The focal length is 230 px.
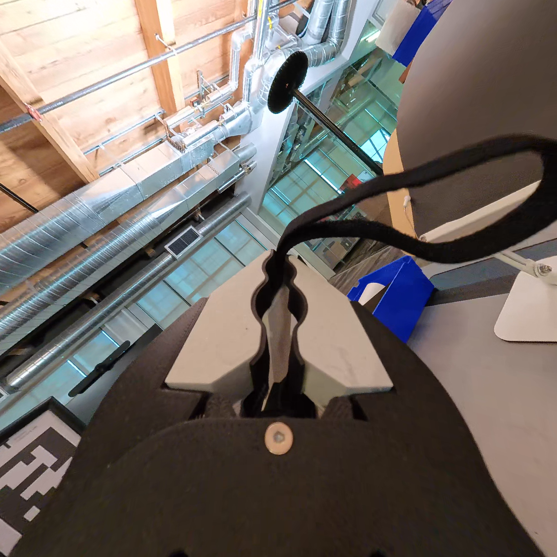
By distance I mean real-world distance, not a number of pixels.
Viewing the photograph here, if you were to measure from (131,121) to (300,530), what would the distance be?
3.662 meters

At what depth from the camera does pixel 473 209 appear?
0.280 metres

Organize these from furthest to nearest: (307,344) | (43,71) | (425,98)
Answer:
(43,71) > (425,98) > (307,344)

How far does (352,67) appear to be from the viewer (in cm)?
405.8

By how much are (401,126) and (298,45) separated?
3.634 metres

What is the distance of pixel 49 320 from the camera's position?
149.26 inches

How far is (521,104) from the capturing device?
0.238m

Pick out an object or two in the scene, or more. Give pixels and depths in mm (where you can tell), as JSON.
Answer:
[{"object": "blue bin", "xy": [394, 298], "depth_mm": 510}, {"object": "black strap", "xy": [401, 193]}]

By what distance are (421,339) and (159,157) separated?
3.230 metres

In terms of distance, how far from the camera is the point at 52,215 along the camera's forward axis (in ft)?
7.376

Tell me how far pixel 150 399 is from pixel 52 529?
0.024 metres

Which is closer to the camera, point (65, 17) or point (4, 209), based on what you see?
point (65, 17)

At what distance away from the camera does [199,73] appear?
285.6 centimetres

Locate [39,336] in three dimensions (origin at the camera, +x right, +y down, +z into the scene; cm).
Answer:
(-408.9, 98.9, 399.5)

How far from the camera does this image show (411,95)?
396mm

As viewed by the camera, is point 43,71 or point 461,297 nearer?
point 461,297

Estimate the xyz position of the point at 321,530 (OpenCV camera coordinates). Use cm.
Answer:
(0.7, 4.1, 3.8)

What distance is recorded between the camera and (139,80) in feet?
8.000
